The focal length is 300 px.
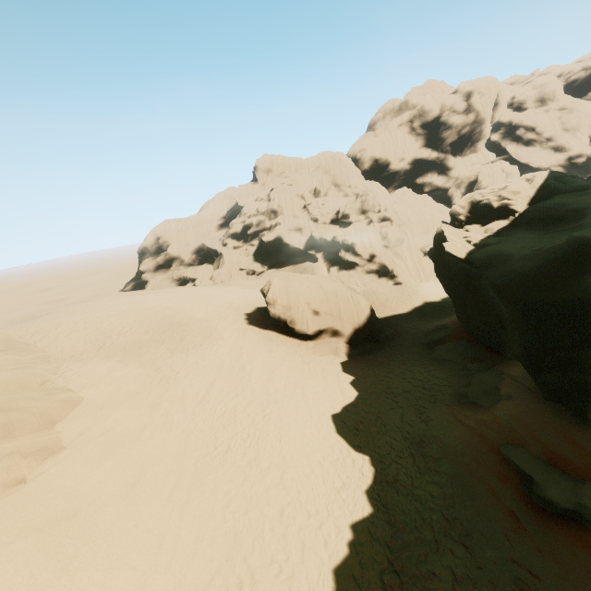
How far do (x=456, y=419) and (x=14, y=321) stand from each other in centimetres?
3903

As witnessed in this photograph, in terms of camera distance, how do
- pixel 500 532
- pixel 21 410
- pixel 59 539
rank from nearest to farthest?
pixel 59 539 → pixel 500 532 → pixel 21 410

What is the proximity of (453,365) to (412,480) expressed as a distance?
9.84m

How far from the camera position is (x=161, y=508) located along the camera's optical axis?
952 centimetres

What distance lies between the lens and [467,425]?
1267 cm

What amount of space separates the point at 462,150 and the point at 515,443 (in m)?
89.2

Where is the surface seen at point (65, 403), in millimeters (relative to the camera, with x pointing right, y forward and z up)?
(-9923, 12727, -4633)

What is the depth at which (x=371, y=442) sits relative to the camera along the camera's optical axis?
13195 mm

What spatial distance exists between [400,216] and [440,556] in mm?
40297

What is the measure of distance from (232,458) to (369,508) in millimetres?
5424

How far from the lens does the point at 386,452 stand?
12.6 metres

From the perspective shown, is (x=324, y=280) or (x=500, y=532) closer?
(x=500, y=532)

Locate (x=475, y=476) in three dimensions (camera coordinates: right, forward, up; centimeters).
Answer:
(641, 1054, -647)

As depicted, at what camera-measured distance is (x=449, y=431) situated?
12.8 metres

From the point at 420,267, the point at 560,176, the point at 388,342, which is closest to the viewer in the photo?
the point at 560,176

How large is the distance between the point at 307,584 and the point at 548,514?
7.32 metres

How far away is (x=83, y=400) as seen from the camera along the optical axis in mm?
13680

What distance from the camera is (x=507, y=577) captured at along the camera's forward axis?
8000mm

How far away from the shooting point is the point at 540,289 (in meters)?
10.3

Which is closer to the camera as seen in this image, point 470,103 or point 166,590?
point 166,590

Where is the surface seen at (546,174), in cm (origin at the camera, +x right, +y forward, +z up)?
(1531, 1805, 742)

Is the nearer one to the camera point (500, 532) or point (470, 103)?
point (500, 532)

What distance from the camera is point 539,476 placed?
9344mm
